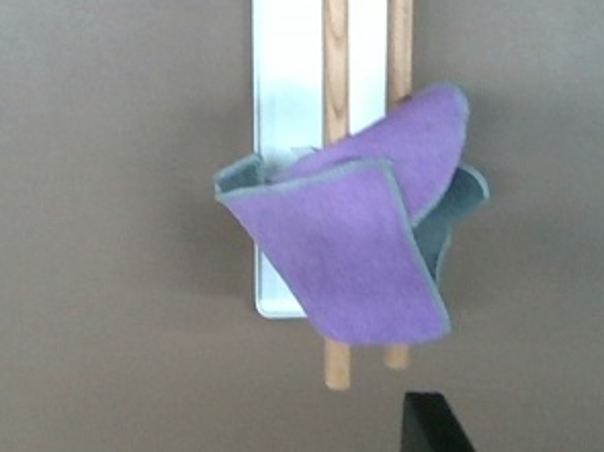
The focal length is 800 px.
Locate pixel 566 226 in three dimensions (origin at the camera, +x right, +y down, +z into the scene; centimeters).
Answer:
(19.1, -0.2, 60.3)

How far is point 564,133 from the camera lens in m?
0.59

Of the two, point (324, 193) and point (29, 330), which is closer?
point (324, 193)

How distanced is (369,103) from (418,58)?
0.05 meters

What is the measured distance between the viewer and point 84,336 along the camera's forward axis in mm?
578

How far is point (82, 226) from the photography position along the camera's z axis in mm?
560

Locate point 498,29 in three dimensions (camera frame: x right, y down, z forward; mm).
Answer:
(138, -139, 564)

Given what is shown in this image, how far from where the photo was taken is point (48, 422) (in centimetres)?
59.0

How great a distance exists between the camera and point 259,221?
0.46m

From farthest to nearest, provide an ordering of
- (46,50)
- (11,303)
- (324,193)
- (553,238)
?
(553,238)
(11,303)
(46,50)
(324,193)

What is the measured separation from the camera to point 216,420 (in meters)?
0.60

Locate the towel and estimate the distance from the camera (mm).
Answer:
[349,234], 435 mm

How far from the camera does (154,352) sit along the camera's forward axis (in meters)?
0.59

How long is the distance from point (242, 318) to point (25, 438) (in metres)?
0.18

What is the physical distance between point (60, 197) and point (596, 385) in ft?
1.39

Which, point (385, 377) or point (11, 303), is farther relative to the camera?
point (385, 377)

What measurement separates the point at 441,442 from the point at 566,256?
0.50 meters

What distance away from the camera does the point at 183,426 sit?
0.60m

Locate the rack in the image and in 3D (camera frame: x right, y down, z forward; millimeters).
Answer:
[285, 48], at (-12, -124, 543)
